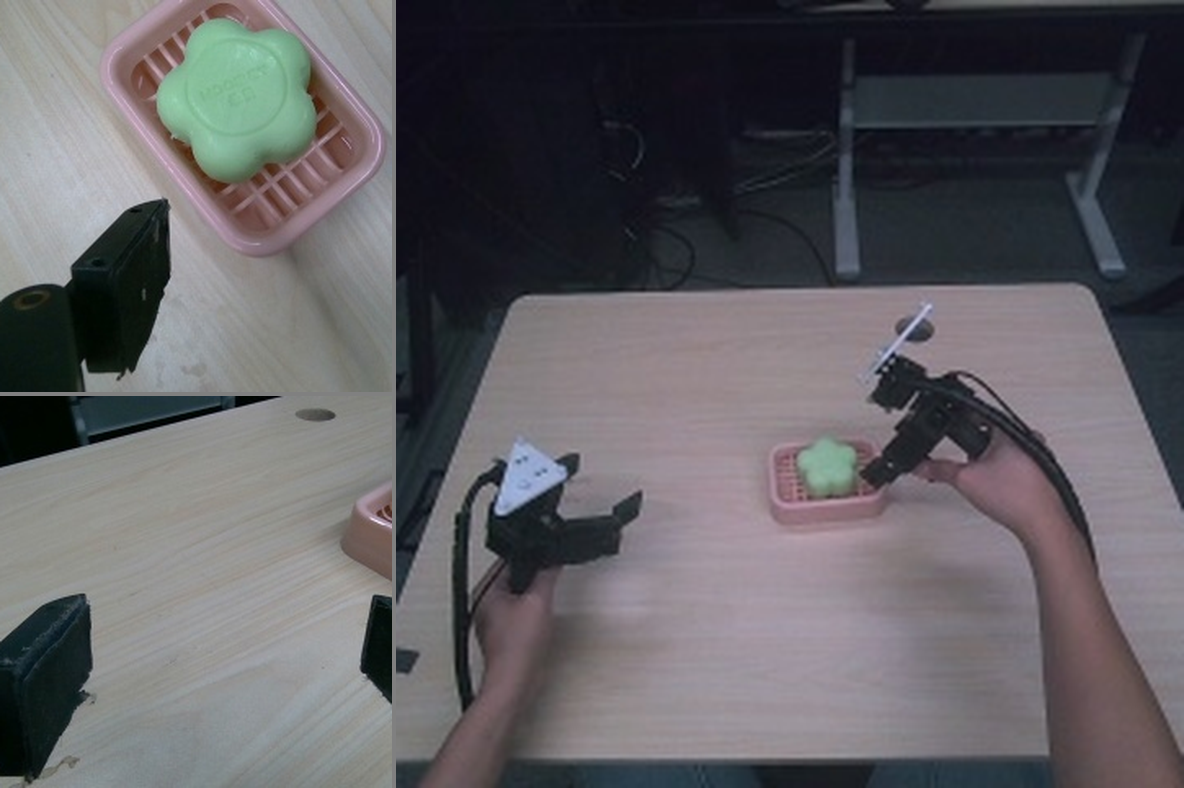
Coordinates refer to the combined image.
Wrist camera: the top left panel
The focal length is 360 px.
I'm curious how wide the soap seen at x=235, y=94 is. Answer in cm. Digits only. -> 5.9
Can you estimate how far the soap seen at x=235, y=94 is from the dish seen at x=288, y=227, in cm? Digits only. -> 5.8
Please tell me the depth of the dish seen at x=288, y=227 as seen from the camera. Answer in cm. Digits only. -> 14.9
